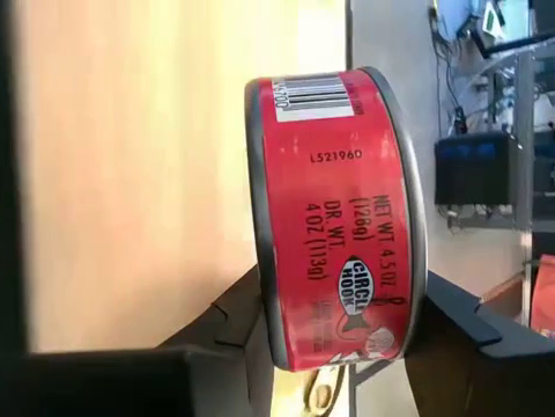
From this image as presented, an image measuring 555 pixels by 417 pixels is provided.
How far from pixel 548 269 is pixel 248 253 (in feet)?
14.98

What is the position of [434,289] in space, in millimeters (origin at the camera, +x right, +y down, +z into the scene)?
(34, 18, 79)

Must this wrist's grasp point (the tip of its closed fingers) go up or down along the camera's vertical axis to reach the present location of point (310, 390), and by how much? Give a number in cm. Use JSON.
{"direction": "down", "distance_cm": 8.3}

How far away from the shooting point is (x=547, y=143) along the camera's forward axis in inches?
94.02

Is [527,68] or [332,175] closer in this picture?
[332,175]

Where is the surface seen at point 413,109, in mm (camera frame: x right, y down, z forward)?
(874, -635, 2343)

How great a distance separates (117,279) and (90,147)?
57 mm

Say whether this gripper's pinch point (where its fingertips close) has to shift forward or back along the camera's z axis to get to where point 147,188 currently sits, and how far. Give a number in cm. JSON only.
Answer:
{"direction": "forward", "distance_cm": 6.7}

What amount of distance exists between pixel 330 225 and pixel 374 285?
0.63 inches

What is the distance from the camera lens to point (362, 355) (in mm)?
86

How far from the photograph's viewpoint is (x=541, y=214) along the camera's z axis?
7.805ft

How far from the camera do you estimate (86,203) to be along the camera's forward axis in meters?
0.16

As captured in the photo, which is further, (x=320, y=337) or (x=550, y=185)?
(x=550, y=185)

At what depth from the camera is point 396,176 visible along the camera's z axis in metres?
0.08

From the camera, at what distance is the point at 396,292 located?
0.254ft

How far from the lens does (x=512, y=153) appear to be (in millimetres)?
2304

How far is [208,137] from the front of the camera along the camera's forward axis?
0.650 feet

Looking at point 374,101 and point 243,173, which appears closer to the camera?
point 374,101

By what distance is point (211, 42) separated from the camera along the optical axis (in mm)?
199

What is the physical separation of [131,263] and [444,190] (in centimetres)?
271.5

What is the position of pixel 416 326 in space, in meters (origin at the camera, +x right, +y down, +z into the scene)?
(0.030, 0.025, 0.079)

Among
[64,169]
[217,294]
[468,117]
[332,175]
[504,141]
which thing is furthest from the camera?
[468,117]

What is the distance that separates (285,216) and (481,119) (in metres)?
3.10

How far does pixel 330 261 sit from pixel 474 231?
3.50 m

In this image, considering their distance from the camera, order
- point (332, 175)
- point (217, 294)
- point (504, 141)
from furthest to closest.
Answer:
point (504, 141) > point (217, 294) > point (332, 175)

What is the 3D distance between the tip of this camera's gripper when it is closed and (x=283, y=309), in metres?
0.04

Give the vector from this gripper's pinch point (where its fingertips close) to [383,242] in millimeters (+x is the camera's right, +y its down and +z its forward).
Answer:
(4, -12, -33)
